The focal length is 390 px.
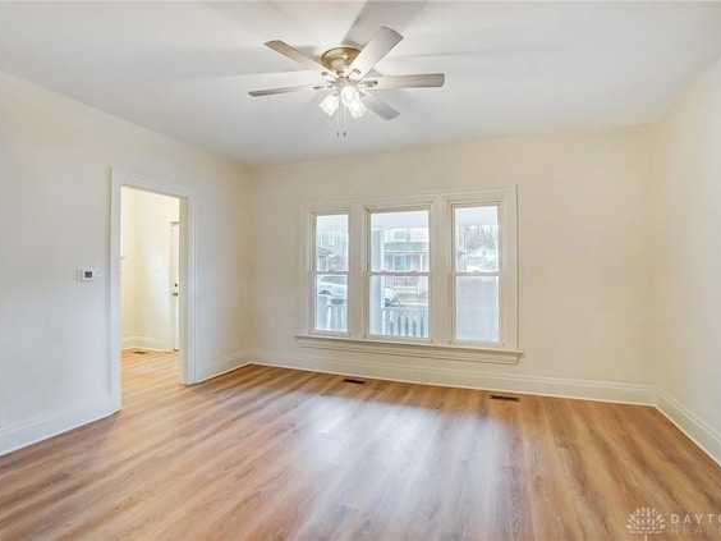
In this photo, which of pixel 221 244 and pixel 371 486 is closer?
pixel 371 486

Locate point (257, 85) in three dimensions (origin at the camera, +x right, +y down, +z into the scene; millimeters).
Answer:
(-751, -1353, 2824)

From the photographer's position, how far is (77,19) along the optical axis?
2079mm

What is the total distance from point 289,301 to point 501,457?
10.2 ft

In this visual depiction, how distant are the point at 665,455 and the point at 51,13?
14.9 ft

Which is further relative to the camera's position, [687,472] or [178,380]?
[178,380]

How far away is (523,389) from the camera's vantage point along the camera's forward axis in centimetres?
394

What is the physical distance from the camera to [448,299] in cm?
423

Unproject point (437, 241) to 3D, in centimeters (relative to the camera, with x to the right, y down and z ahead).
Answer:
(85, -32, 427)

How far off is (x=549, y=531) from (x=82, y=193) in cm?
392

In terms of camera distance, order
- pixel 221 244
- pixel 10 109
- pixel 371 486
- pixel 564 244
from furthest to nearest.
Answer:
pixel 221 244 → pixel 564 244 → pixel 10 109 → pixel 371 486

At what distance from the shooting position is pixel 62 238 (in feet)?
9.89

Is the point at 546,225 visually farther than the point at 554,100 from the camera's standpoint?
Yes

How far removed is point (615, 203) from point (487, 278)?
135 centimetres

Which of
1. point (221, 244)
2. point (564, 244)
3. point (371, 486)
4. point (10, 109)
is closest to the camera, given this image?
point (371, 486)

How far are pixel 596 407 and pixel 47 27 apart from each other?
487 cm

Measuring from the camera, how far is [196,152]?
429 centimetres

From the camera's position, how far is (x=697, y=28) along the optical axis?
2.18m

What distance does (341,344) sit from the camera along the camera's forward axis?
4683 millimetres

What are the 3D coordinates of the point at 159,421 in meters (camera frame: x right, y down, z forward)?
(-1.67, 1.25, 3.21)

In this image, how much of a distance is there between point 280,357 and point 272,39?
372 centimetres

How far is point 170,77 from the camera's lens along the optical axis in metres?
2.70

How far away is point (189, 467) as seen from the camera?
2.48 meters
